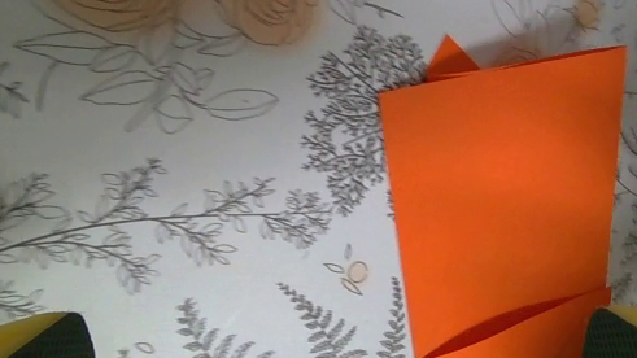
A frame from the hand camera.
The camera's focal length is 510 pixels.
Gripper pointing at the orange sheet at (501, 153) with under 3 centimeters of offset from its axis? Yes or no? no
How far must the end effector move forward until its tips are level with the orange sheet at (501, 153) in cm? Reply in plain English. 9.9 centimeters more.
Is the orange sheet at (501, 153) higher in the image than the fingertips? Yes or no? Yes.
